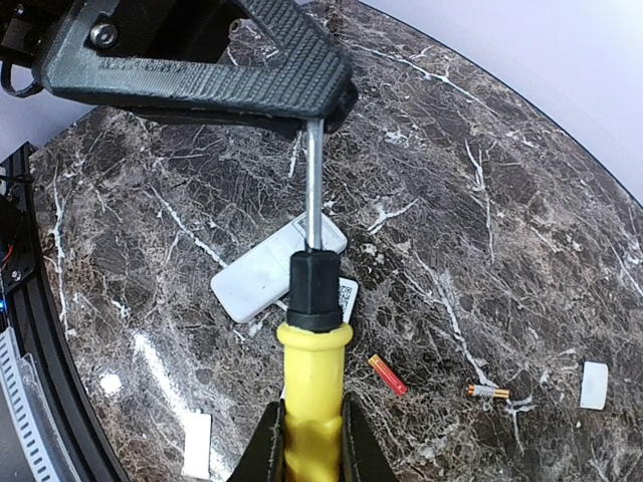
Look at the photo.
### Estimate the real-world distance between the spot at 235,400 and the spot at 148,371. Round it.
9 cm.

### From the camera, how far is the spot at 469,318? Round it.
30 cm.

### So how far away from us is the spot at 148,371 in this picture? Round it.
29 cm.

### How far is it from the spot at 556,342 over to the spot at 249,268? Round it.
32 cm.

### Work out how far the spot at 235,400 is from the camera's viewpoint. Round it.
28 cm.

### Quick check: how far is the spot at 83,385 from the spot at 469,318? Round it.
40 cm.

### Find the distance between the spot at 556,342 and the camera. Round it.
28 cm.

